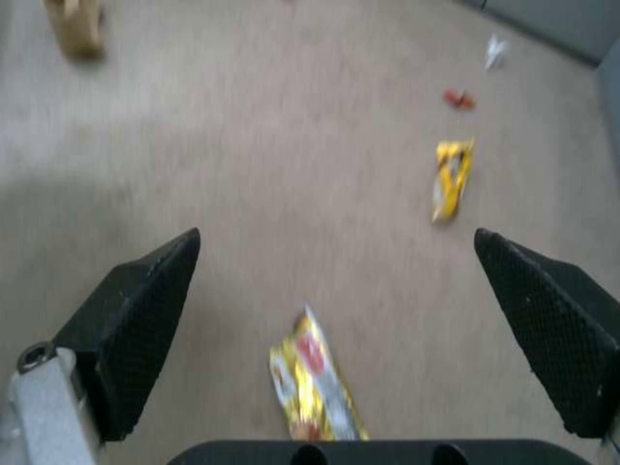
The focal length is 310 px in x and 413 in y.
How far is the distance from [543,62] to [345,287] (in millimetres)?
855

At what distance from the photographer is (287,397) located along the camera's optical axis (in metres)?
0.301

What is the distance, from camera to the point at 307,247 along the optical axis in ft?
1.320

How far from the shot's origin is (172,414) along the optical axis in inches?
11.26

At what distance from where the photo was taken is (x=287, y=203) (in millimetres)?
435

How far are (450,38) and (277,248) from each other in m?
0.726

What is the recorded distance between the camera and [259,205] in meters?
0.423

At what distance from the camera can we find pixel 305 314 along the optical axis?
34.2 cm

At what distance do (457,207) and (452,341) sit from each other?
176 millimetres

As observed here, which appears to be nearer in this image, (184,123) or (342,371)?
(342,371)

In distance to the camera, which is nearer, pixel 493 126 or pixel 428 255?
pixel 428 255

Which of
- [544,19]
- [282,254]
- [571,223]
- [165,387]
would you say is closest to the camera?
[165,387]

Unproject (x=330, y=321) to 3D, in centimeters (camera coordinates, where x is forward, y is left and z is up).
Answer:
(35.8, -2.0, -7.6)

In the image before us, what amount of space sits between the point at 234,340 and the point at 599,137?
0.842 m

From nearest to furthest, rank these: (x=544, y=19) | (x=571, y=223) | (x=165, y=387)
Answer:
1. (x=165, y=387)
2. (x=571, y=223)
3. (x=544, y=19)

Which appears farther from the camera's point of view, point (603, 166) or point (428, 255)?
point (603, 166)

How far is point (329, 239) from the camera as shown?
0.418 metres

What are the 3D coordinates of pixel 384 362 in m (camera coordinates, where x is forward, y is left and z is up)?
(0.347, -0.079, -0.107)

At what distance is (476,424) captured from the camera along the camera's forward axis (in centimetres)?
33.0

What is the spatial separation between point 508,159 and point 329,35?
1.399 feet

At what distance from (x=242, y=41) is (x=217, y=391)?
0.545 m

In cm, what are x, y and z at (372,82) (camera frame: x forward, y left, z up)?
(65.2, -12.4, 23.3)

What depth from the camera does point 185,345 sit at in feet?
1.041
